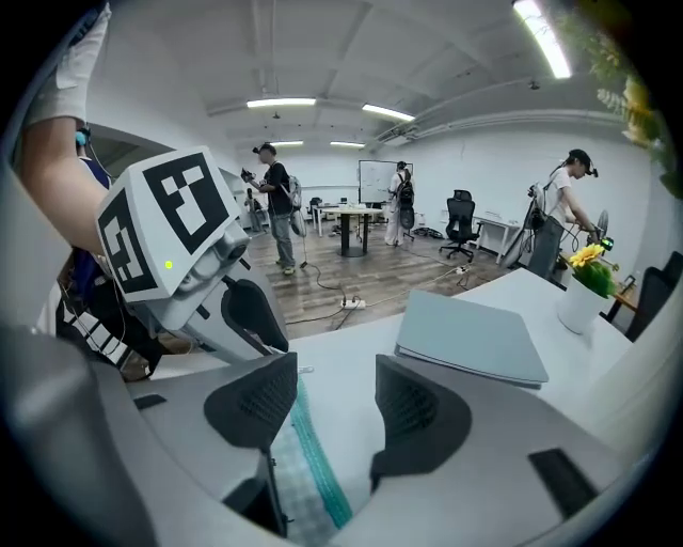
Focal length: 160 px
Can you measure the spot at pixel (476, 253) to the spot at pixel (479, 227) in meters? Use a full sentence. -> The real-world distance between the spot at pixel (476, 253) and the spot at pixel (479, 227) is approximately 0.67 m.
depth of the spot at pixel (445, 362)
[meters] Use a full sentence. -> The spot at pixel (445, 362) lies at roughly 0.15 m from the camera.
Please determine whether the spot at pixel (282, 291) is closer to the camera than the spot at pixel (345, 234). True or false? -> True.
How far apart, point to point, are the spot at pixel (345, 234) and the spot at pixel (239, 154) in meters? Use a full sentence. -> The straight-line distance between the spot at pixel (345, 234) and the spot at pixel (239, 154) is 4.25 m.
